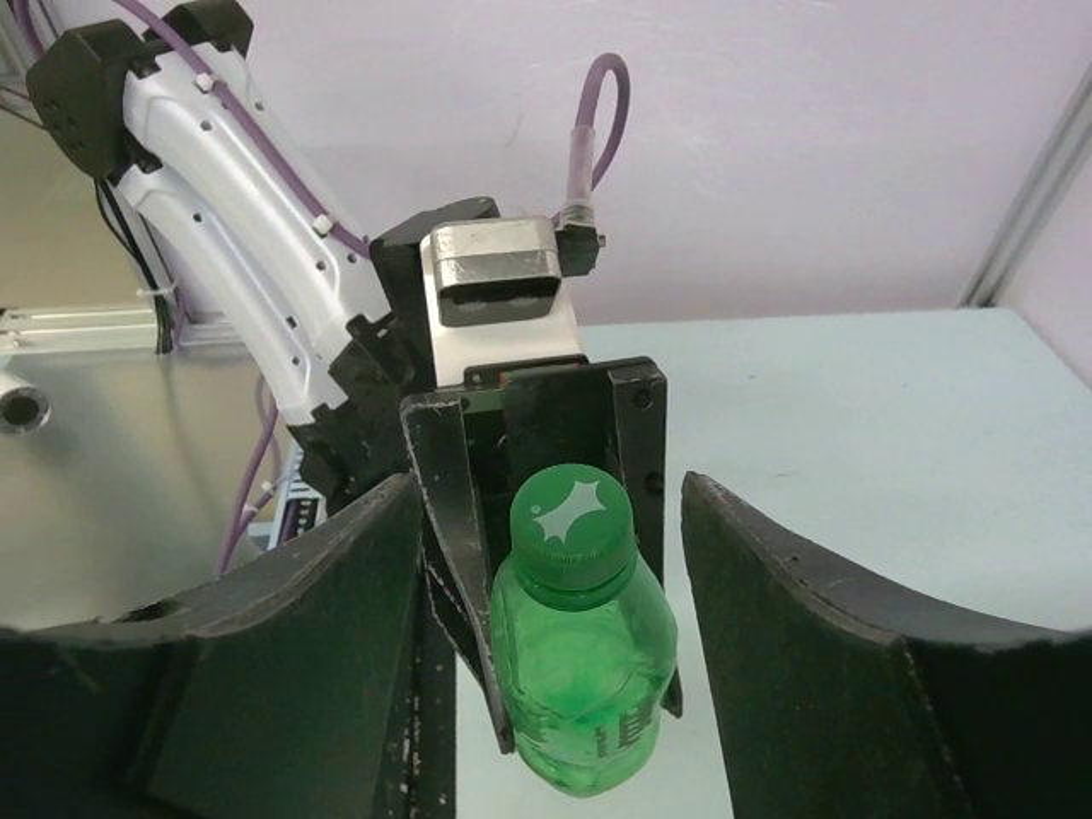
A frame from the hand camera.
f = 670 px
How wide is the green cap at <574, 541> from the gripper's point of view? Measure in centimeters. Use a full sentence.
The width of the green cap at <574, 541> is 2.8 cm.
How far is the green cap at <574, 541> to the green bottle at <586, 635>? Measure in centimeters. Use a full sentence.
The green bottle at <586, 635> lies at a distance from the green cap at <574, 541> of about 3.6 cm.
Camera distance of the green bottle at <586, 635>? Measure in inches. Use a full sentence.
The depth of the green bottle at <586, 635> is 6.9 in.
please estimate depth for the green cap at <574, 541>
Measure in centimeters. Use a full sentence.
The green cap at <574, 541> has a depth from the camera of 15.3 cm.
